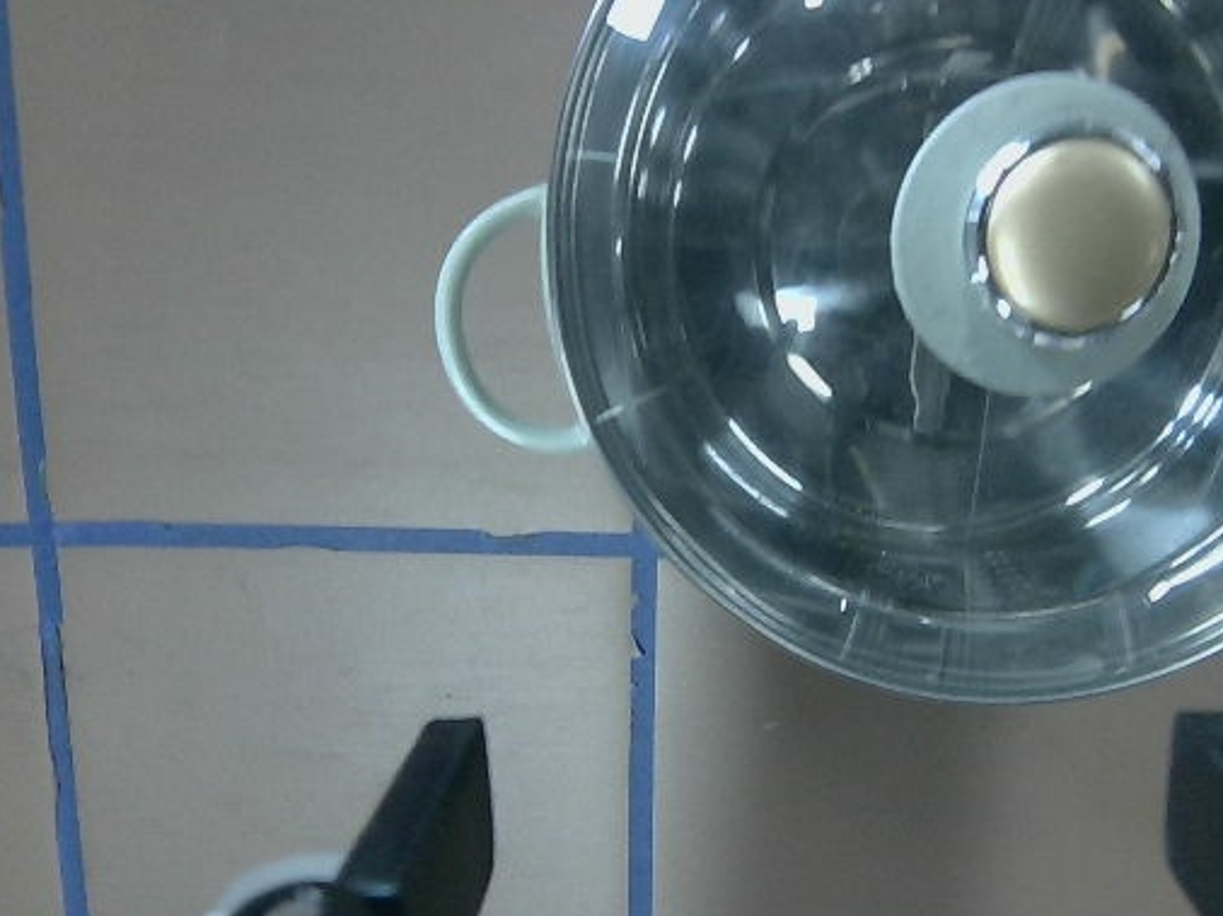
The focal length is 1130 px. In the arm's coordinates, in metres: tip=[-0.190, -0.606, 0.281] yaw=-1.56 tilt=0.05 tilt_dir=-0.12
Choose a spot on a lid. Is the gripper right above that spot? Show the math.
Lid: at (1023, 250)
Where the gripper would land: (787, 459)
Gap right in the picture ≈ 0.045 m
Gap up in the picture ≈ 0.071 m
Picture right, in the arm's axes = (cos(yaw), sin(yaw)) = (cos(-1.56), sin(-1.56)) = (0.011, -1.000)
Picture up, in the arm's axes = (-sin(yaw), cos(yaw)) = (1.000, 0.011)
Move = gap right · picture right + gap up · picture up = 0.045 · (0.011, -1.000) + 0.071 · (1.000, 0.011) = (0.071, -0.044) m
New position = tip + move = (-0.190, -0.606) + (0.071, -0.044) = (-0.119, -0.650) m
Length of the move = √(0.071² + (-0.044)²) = 0.084 m
Lined up (within 0.02 m)? 0.084 ≥ 0.02, so no
